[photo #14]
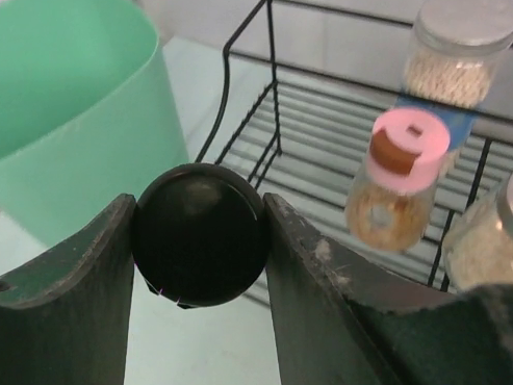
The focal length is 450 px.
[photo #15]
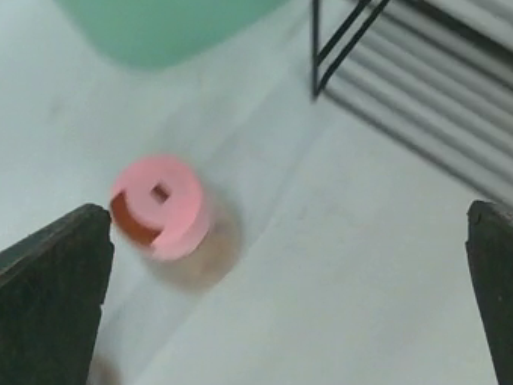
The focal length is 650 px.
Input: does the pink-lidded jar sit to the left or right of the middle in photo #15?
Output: left
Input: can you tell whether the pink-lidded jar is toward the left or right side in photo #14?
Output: right
